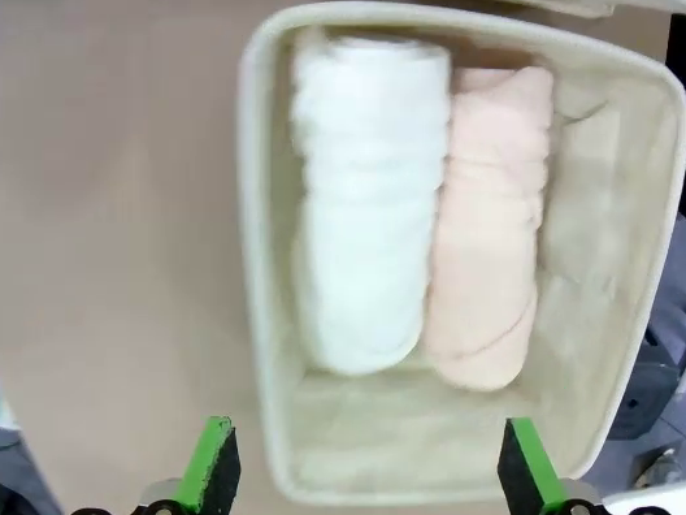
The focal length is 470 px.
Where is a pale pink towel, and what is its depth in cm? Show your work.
Location: (482, 293)
Edge pixels: (438, 221), (535, 231)
Size in pixels = sqrt((535 - 438)^2 + (231 - 221)^2) = 98 px
Physical size: about 5.6 cm
Distance = focal length * physical size / size in pixels = 470 * 5.6 / 98 = 26.9 cm
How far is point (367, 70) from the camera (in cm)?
18.5
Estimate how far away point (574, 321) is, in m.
0.333
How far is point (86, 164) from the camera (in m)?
0.284
